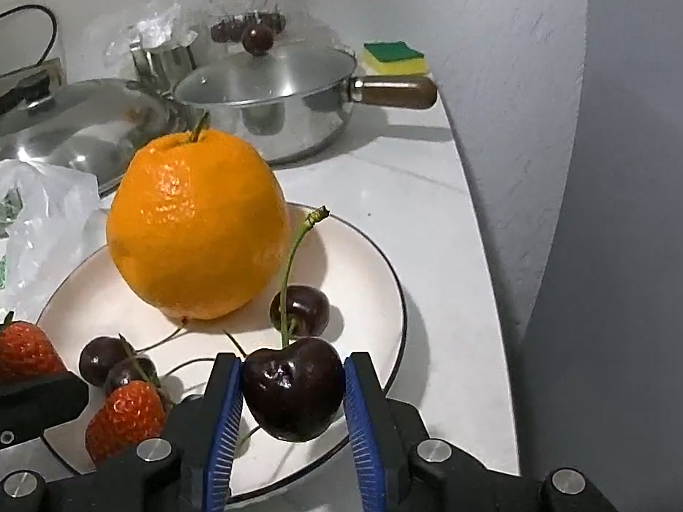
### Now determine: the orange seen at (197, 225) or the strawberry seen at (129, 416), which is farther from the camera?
The orange.

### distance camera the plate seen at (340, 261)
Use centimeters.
Maybe 24.0 centimeters.

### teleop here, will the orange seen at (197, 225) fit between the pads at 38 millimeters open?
No.

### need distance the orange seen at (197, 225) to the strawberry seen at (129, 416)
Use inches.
I get 3.2 inches.

